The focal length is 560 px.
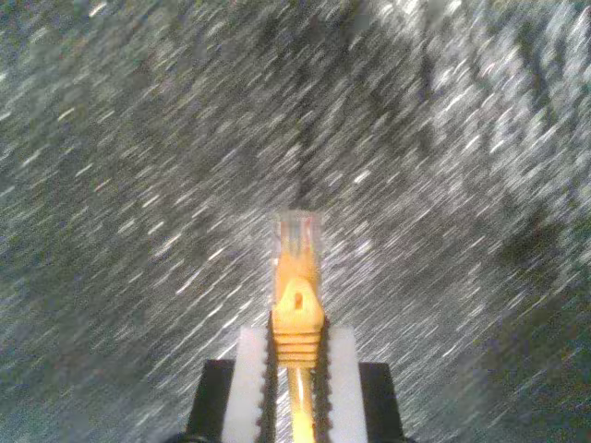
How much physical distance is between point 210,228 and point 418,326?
4.16 inches

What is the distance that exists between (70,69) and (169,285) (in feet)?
0.322

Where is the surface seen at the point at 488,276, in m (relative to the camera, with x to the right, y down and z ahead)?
(0.083, 0.025, 0.253)

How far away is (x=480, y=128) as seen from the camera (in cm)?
23.3

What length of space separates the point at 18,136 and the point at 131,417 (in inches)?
5.47

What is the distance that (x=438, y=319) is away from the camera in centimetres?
26.0

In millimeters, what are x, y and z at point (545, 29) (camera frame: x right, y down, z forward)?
(94, -74, 219)

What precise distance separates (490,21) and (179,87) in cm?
12.3

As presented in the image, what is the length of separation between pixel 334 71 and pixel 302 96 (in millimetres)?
16

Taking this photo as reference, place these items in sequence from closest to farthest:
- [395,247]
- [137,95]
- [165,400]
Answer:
[165,400], [137,95], [395,247]

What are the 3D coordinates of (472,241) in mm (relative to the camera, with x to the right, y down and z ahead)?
(75, 10, 248)

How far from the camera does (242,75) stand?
222mm

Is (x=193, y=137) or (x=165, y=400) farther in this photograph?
(x=193, y=137)

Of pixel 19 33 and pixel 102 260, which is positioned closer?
pixel 19 33

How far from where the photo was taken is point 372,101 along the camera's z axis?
0.746ft

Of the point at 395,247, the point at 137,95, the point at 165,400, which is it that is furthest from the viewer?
the point at 395,247

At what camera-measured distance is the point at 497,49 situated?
0.727 feet

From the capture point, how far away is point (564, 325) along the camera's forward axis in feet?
0.854

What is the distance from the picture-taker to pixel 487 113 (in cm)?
23.1

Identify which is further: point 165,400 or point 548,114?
point 548,114

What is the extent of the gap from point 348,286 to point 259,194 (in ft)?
0.192

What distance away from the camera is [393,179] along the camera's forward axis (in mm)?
239

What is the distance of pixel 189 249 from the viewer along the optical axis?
24.7 centimetres
